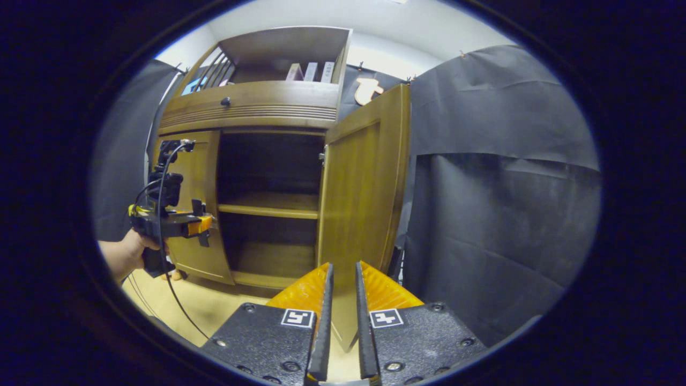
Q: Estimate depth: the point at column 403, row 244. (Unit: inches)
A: 46.6 inches
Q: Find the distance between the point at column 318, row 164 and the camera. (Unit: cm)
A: 75.5 centimetres
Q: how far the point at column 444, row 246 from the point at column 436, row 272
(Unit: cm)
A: 15.7 centimetres
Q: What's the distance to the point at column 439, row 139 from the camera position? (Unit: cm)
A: 72.1 centimetres
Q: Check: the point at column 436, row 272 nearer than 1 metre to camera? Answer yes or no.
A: yes
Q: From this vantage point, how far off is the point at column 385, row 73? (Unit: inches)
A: 39.6 inches
